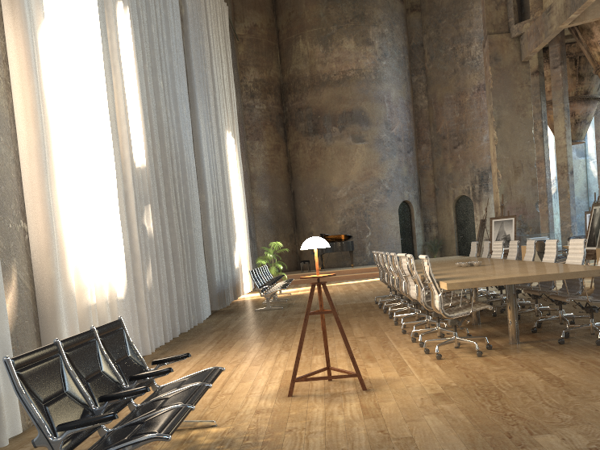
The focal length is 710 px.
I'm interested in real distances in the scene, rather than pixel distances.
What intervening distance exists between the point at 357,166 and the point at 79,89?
1940 cm

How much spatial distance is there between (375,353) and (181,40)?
27.1 feet

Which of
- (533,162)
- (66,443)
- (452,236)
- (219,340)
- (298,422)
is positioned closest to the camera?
(66,443)

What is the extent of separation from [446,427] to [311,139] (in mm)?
22803

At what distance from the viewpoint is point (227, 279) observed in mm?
16074

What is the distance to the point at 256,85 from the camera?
88.0 feet

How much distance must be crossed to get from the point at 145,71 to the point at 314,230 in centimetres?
1687

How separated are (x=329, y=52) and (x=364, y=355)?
800 inches

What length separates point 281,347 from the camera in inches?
340

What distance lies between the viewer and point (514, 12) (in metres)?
19.4

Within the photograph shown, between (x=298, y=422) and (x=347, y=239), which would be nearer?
(x=298, y=422)

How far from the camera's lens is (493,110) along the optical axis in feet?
64.1

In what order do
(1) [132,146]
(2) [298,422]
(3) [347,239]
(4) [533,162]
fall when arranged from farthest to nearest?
(3) [347,239]
(4) [533,162]
(1) [132,146]
(2) [298,422]

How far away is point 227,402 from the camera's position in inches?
225

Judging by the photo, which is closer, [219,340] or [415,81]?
[219,340]

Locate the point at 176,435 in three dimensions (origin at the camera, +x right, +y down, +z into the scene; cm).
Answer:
(-85, 144, 481)

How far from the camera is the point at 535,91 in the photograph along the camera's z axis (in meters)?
20.5

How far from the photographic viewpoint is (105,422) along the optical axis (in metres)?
3.18

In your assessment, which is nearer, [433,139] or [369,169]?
[369,169]

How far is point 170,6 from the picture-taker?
12808mm

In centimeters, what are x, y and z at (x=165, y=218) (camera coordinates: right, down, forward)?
(-189, -8, 1023)

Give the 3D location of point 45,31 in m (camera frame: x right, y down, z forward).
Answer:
(-2.17, -1.63, 6.42)

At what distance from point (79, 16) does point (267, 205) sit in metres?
19.2
